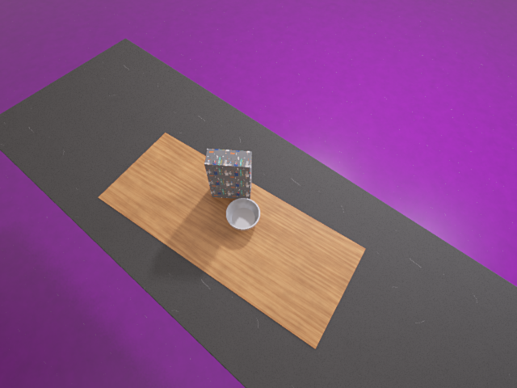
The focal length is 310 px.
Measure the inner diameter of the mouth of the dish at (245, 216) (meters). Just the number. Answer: 0.083
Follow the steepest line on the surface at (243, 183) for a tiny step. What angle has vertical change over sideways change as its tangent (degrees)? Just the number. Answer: 90
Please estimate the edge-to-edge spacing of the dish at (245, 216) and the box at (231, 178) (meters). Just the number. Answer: 0.014
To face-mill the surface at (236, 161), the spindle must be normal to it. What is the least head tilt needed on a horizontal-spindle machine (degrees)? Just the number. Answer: 90
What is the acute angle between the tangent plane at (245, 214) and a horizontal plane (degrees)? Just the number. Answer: 0
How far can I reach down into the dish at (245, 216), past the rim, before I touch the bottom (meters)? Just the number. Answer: 0.031
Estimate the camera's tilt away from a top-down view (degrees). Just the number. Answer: 29
